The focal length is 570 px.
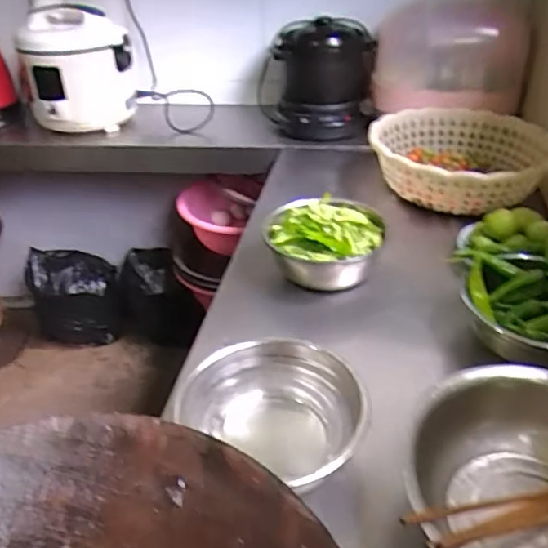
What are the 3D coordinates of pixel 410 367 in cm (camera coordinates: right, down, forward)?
(17.7, 12.1, 73.6)

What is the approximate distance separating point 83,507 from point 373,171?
0.968 metres

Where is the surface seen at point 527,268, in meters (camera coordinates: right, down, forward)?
(0.334, -0.008, 0.746)

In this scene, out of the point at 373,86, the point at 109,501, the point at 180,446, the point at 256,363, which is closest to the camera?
the point at 109,501

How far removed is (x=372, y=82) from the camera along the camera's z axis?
1.462 m

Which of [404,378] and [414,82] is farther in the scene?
[414,82]

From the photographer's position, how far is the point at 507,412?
564 millimetres

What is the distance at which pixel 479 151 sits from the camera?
1198 millimetres

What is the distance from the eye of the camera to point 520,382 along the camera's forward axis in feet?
1.874

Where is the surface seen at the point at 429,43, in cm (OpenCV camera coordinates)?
(34.8, -51.4, 126.1)

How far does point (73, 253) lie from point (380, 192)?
3.400 ft

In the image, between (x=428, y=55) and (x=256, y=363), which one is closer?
(x=256, y=363)

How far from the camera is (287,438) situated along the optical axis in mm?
618

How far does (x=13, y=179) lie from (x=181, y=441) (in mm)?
1258

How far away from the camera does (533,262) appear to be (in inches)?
29.07

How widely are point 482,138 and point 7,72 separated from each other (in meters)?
1.152

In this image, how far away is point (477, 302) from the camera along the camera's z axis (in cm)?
73.7

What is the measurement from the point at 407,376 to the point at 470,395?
160 mm

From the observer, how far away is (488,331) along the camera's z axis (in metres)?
0.703

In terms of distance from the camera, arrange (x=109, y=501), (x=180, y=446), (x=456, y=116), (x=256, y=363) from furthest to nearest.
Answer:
(x=456, y=116)
(x=256, y=363)
(x=180, y=446)
(x=109, y=501)

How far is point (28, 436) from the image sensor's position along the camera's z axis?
340 millimetres

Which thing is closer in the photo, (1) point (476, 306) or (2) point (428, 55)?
(1) point (476, 306)

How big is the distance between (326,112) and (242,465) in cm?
104.8
